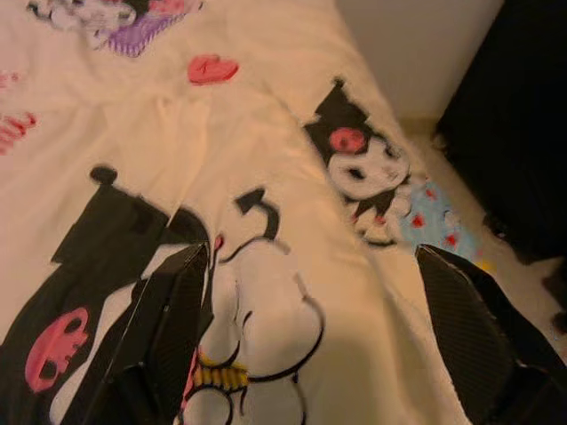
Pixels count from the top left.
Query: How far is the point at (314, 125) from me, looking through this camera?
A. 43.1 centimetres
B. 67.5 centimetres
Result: A
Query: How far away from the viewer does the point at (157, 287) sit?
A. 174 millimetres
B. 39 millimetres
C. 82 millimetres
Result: C
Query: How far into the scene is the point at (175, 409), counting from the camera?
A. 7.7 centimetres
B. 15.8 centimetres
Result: A
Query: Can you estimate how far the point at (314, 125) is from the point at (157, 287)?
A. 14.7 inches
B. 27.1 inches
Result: A
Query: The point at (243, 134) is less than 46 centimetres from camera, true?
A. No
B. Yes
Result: B
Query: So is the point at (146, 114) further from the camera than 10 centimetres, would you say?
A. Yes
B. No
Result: A
